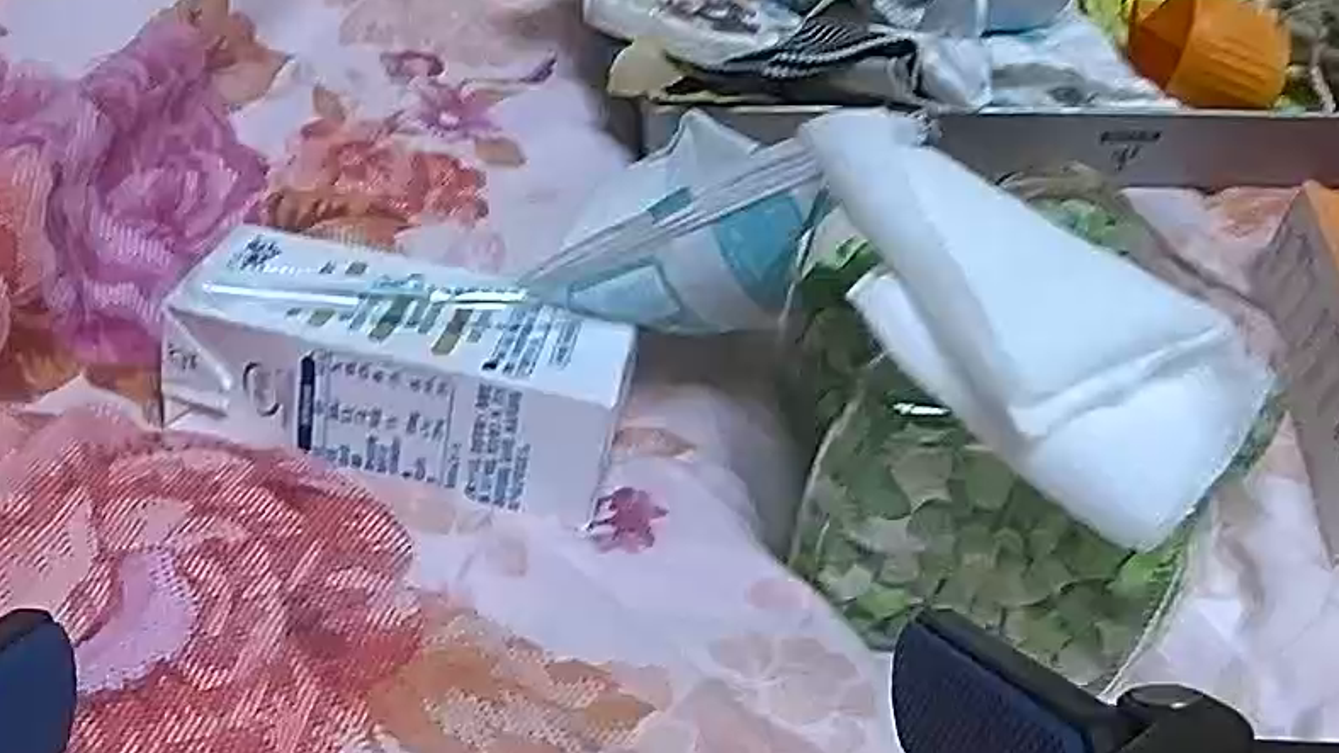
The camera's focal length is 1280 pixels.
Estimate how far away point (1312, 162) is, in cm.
39.9
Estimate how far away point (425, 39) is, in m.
0.46
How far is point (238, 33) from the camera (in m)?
0.42
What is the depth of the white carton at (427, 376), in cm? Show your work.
Actual size ~ 11.2 cm
Edge pixels: (166, 316), (618, 421)
Size in pixels = sqrt((618 - 166)**2 + (421 - 316)**2) = 464 px
Depth = focal length * actual size / size in pixels = 1280 * 11.2 / 464 = 30.9 cm
